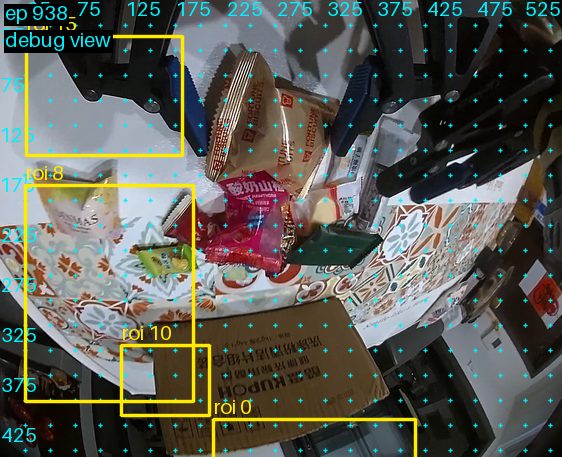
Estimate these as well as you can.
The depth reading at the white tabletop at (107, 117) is nine centimetres.
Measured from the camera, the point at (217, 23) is eight centimetres away.
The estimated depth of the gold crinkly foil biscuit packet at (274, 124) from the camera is nine centimetres.
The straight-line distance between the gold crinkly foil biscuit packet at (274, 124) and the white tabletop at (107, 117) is ten centimetres.
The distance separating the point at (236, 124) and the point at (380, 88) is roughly six centimetres.
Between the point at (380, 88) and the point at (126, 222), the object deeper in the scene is the point at (126, 222).
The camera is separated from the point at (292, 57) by eleven centimetres.
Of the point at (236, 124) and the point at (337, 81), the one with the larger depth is the point at (337, 81).
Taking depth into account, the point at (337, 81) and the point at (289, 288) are twenty centimetres apart.
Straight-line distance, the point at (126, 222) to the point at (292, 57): fifteen centimetres.
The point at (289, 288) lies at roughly twenty-five centimetres from the camera.
